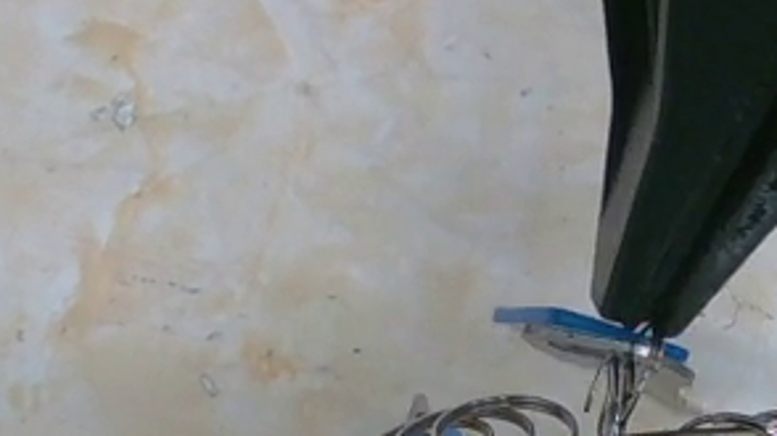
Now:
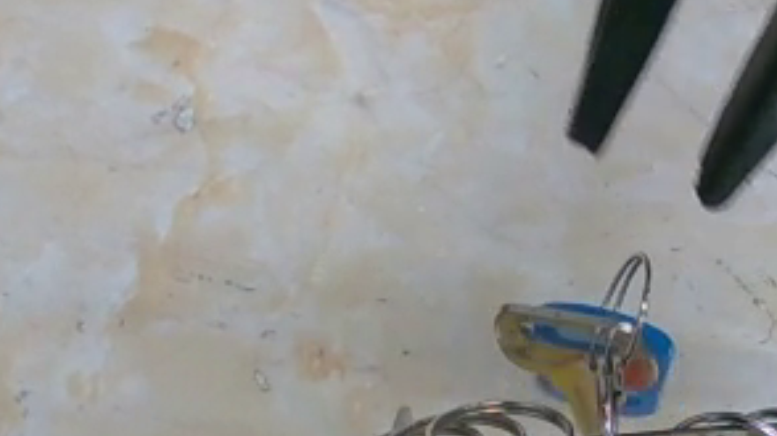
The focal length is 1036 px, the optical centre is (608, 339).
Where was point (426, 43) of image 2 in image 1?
[374, 26]
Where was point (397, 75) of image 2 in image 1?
[344, 61]
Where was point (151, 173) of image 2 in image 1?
[91, 172]
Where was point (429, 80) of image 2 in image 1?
[377, 65]
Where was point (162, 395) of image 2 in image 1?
[107, 403]
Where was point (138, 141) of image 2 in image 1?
[77, 140]
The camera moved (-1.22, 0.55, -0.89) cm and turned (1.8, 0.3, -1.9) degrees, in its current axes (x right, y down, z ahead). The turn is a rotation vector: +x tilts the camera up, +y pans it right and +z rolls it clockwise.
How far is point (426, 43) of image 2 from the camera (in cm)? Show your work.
In image 1: (374, 26)
Lens distortion: small
Corrected for the turn = (374, 26) rotated by (-1.8, -0.3, 1.9) degrees = (380, 53)
Shift in x = 380 - 426 = -46 px
Pixels from centre = 380 - 608 = -228 px
Depth = (focal length × move right - pixels from centre × move ahead) / shift = (1036 × (-1.22) - (-228) × (-0.89)) / (-46) = (-1263.92 - 202.92) / (-46) = -1466.84 / (-46) = 31.9 cm
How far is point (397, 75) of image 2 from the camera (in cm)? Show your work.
In image 1: (344, 61)
Lens distortion: small
Corrected for the turn = (344, 61) rotated by (-1.8, -0.3, 1.9) degrees = (349, 87)
Shift in x = 349 - 397 = -48 px
Pixels from centre = 349 - 608 = -259 px
Depth = (focal length × move right - pixels from centre × move ahead) / shift = (1036 × (-1.22) - (-259) × (-0.89)) / (-48) = (-1263.92 - 230.51) / (-48) = -1494.43 / (-48) = 31.1 cm
